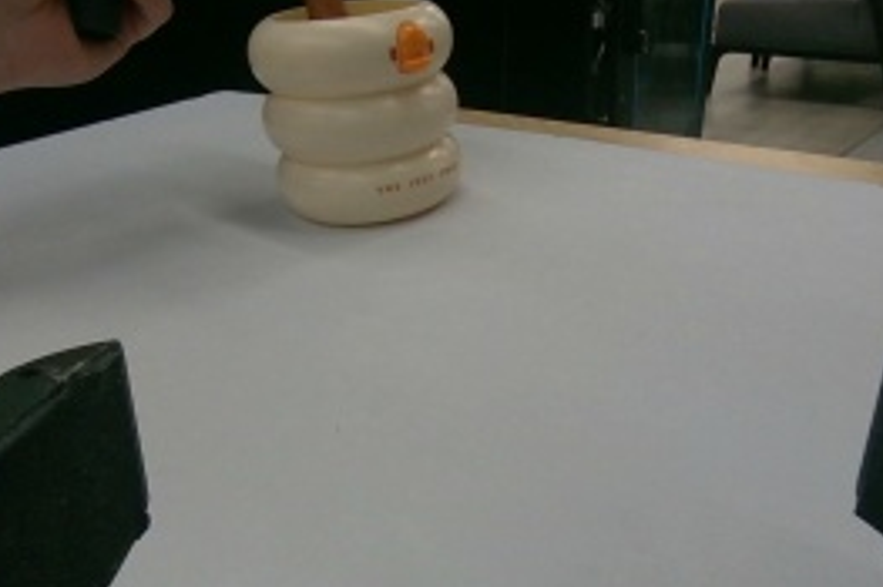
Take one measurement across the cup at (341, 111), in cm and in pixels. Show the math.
True size: about 9.7 cm
Edge pixels: (263, 116), (454, 106)
Size in pixels = sqrt((454 - 263)^2 + (116 - 106)^2) = 191 px
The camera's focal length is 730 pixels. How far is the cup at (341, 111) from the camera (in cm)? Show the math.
Depth = focal length * true size / size in pixels = 730 * 9.7 / 191 = 37.1 cm
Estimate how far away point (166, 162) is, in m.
0.525
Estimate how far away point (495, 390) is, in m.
0.249
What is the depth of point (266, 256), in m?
0.365
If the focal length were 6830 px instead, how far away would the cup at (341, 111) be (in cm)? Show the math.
Depth = focal length * true size / size in pixels = 6830 * 9.7 / 191 = 346.9 cm
